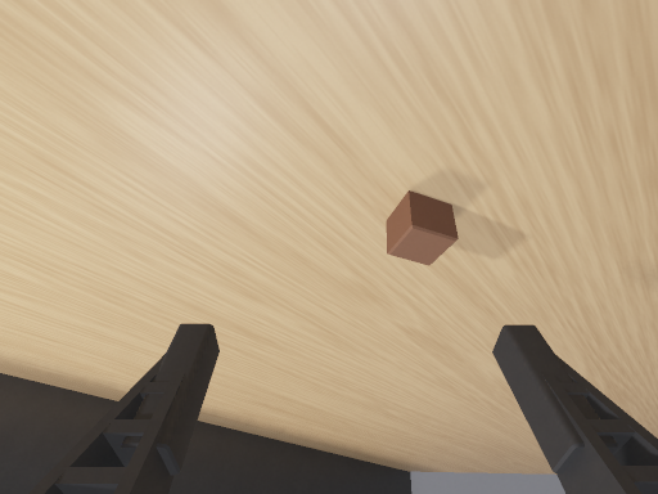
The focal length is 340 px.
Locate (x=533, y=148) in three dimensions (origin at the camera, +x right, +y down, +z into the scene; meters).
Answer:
(0.100, -0.048, 0.167)

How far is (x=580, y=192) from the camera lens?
0.609ft

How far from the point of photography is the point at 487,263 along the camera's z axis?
243 millimetres

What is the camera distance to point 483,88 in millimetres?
145

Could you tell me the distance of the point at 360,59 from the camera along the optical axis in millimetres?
140

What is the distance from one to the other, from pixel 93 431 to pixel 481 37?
0.170m

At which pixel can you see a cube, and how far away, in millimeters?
(420, 229), 178 millimeters

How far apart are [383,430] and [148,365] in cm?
52.3

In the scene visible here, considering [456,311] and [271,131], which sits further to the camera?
[456,311]

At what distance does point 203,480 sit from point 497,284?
882 millimetres

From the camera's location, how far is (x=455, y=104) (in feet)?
0.499

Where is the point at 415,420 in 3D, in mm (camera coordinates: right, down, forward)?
(168, 334, 657)

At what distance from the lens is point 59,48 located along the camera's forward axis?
0.146m

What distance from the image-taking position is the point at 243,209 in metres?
0.218

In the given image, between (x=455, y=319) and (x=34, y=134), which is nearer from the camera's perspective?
(x=34, y=134)

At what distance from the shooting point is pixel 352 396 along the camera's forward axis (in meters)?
0.559

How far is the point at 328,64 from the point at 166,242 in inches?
7.09

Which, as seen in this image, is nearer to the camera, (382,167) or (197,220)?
(382,167)
